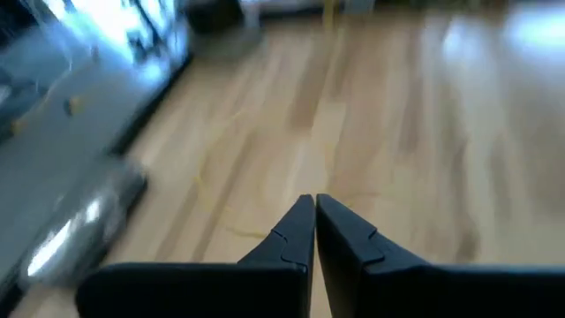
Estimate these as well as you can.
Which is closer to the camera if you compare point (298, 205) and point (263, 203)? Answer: point (298, 205)
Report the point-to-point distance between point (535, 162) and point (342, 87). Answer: 0.232 meters
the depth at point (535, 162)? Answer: 0.267 meters
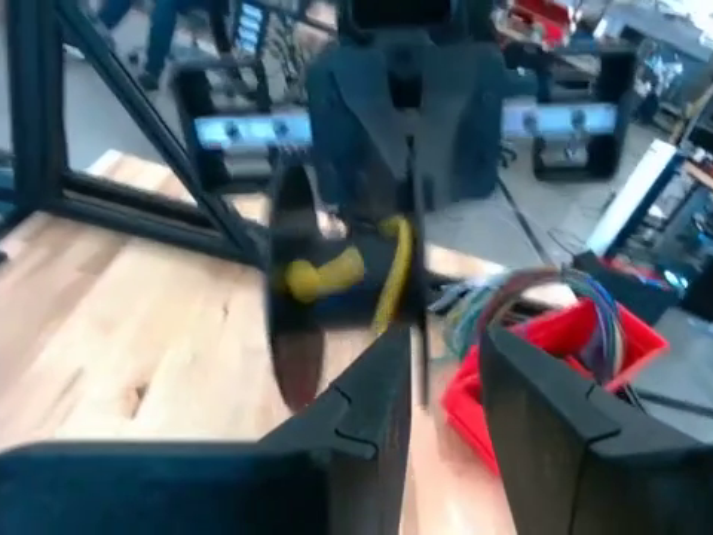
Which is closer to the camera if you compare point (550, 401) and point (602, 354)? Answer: point (550, 401)
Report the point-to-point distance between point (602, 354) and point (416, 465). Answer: 0.291 meters
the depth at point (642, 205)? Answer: 2.428 meters
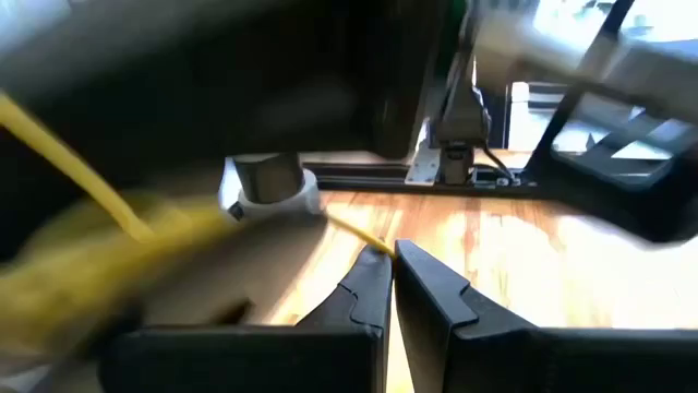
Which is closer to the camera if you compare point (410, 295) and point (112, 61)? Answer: point (112, 61)
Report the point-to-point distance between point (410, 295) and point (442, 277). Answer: 0.009 meters
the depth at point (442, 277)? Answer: 0.077 meters
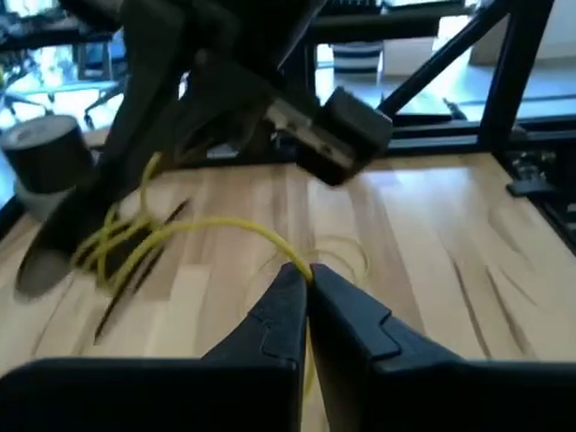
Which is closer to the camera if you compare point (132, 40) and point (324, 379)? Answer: point (324, 379)
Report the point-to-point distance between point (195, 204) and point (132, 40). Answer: 0.414 meters
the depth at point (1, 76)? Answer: 2.846 meters
